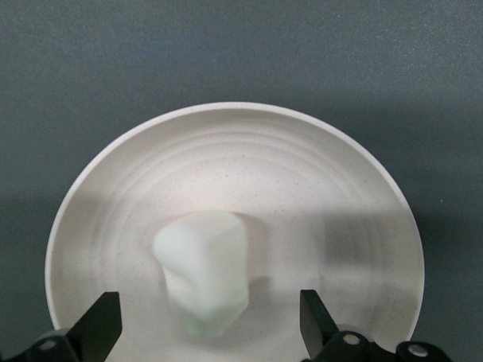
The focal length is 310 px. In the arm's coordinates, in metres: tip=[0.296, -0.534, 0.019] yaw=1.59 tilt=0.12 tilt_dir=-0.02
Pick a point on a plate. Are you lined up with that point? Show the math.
Plate: pixel (116, 199)
Where the gripper would land: (213, 290)
Error right in the picture ≈ -0.051 m
Error up in the picture ≈ 0.059 m
Picture right, in the arm's axes = (cos(yaw), sin(yaw)) = (cos(1.59), sin(1.59)) = (-0.019, 1.000)
Picture up, in the arm's axes = (-sin(yaw), cos(yaw)) = (-1.000, -0.019)
Move = error right × picture right + error up × picture up = -0.051 × (-0.019, 1.000) + 0.059 × (-1.000, -0.019) = (-0.058, -0.052) m
Target = tip + move = (0.296, -0.534) + (-0.058, -0.052) = (0.238, -0.586) m
Length of the move = √((-0.058)² + (-0.052)²) = 0.078 m
Lined up (within 0.02 m)? 0.078 ≥ 0.02, so no
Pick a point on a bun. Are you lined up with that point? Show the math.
Bun: pixel (204, 275)
Where the gripper would land: (213, 290)
Error right in the picture ≈ -0.006 m
Error up in the picture ≈ 0.010 m
Picture right, in the arm's axes = (cos(yaw), sin(yaw)) = (cos(1.59), sin(1.59)) = (-0.019, 1.000)
Picture up, in the arm's axes = (-sin(yaw), cos(yaw)) = (-1.000, -0.019)
Move = error right × picture right + error up × picture up = -0.006 × (-0.019, 1.000) + 0.010 × (-1.000, -0.019) = (-0.010, -0.006) m
Target = tip + move = (0.296, -0.534) + (-0.010, -0.006) = (0.286, -0.540) m
Length of the move = √((-0.010)² + (-0.006)²) = 0.012 m
Lined up (within 0.02 m)? 0.012 < 0.02, so yes
